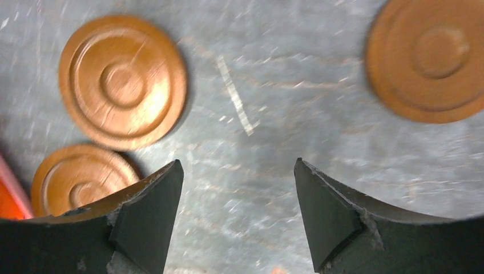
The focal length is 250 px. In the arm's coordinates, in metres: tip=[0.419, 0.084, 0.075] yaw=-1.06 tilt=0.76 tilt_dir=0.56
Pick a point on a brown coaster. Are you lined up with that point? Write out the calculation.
Brown coaster: pixel (123, 73)
Where the gripper would land if lowered straight down: (242, 147)
Offset right in the image ≈ -0.099 m
Offset up in the image ≈ 0.062 m
Image right, in the arm's axes = (cos(yaw), sin(yaw)) = (cos(-1.06), sin(-1.06)) = (0.489, -0.872)
Image up, in the arm's axes = (-sin(yaw), cos(yaw)) = (0.872, 0.489)
Move = offset right × image right + offset up × image up = -0.099 × (0.489, -0.872) + 0.062 × (0.872, 0.489) = (0.006, 0.117) m
Goal = tip + move = (0.419, 0.084) + (0.006, 0.117) = (0.425, 0.201) m
Distance to move = √(0.006² + 0.117²) = 0.117 m
Lined up (within 0.02 m)? 0.117 ≥ 0.02, so no
